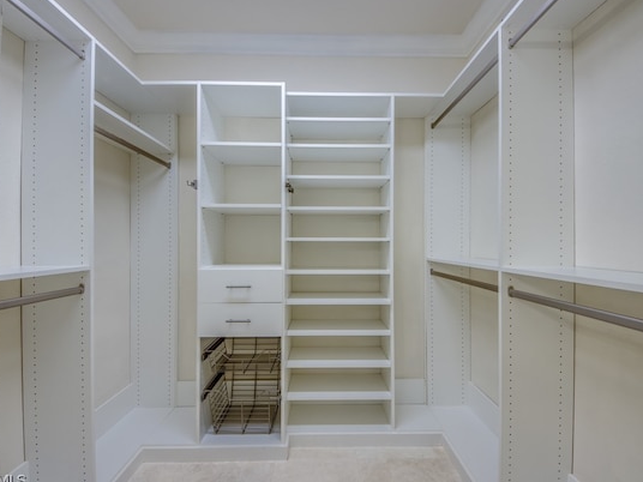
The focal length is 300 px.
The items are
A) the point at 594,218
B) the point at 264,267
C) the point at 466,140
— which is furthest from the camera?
the point at 466,140

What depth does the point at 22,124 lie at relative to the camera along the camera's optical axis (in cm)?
131

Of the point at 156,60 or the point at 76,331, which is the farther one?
the point at 156,60

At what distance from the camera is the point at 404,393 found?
6.83 feet

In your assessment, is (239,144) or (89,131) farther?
(239,144)

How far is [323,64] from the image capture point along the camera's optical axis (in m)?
2.10

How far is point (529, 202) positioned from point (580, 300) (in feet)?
1.44

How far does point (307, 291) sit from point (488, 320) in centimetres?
118

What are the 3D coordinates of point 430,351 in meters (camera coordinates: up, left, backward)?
(-0.77, -0.75, -2.07)

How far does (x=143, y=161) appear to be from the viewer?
2066 millimetres

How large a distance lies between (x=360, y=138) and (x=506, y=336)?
1501 millimetres

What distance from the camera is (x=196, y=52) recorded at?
82.3 inches

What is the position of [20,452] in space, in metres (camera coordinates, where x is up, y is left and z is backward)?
(-0.90, 1.28, -1.32)

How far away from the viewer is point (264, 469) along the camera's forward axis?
1612mm

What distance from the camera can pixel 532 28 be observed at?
1195 millimetres

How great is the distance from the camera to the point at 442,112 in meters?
1.98

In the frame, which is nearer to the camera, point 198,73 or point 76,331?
point 76,331

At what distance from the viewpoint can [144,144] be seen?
6.31ft

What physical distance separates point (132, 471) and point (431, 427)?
1.66 m

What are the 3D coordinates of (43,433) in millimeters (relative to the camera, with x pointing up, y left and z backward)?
(-830, 1195, -1329)

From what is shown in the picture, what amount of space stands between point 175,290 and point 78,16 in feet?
5.40

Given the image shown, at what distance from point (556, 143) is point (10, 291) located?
7.69 feet

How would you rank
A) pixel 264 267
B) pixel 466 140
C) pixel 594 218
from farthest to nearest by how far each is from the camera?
pixel 466 140 → pixel 264 267 → pixel 594 218
